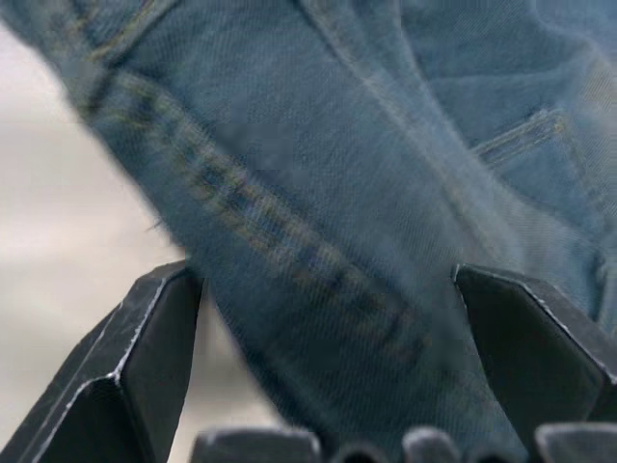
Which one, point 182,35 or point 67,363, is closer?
point 67,363

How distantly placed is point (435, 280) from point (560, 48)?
0.380ft

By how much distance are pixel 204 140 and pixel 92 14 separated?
0.038 metres

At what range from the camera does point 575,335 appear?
0.065 meters

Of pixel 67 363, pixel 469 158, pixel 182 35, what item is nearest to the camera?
pixel 67 363

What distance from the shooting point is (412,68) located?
0.123 m

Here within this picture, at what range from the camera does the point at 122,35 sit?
0.273 feet

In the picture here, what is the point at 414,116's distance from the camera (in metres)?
0.116

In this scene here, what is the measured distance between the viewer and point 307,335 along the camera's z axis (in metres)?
0.091

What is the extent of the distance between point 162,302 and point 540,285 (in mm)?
77

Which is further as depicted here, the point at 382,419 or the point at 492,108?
the point at 492,108

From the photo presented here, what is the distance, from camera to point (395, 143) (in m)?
0.106

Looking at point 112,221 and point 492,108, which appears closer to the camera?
point 112,221

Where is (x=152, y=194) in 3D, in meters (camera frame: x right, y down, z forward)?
(-0.038, -0.009, 0.091)

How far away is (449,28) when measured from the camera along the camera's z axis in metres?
0.133

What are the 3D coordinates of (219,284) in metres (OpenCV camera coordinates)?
(-0.022, 0.013, 0.091)

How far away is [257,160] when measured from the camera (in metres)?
0.090

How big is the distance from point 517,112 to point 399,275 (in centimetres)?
9.1

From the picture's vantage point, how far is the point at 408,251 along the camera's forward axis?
101mm

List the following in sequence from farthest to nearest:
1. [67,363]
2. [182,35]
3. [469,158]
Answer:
[469,158] > [182,35] > [67,363]

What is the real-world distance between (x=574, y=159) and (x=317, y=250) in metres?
0.118

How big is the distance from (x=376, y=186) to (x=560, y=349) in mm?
54

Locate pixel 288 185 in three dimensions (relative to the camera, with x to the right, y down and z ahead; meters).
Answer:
(-0.005, -0.011, 0.092)
